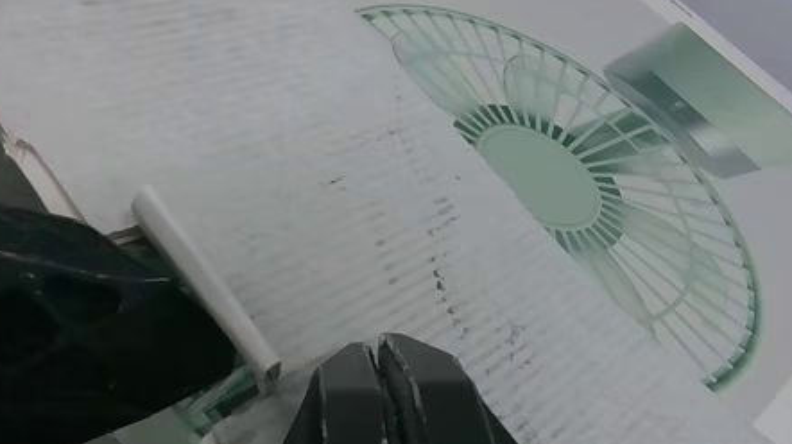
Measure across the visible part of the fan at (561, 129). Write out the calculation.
True size ≈ 9.8 cm
Edge pixels: (457, 13), (753, 344)
Size in the image = √((753 − 457)² + (344 − 13)²) = 444 px
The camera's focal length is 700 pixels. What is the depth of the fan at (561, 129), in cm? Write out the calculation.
Depth = focal length × true size ÷ size in the image = 700 × 9.8 ÷ 444 = 15.5 cm
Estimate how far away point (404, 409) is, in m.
0.08
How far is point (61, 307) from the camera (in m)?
0.07
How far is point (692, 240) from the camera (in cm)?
14.5
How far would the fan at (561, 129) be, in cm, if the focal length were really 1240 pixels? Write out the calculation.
Depth = focal length × true size ÷ size in the image = 1240 × 9.8 ÷ 444 = 27.4 cm
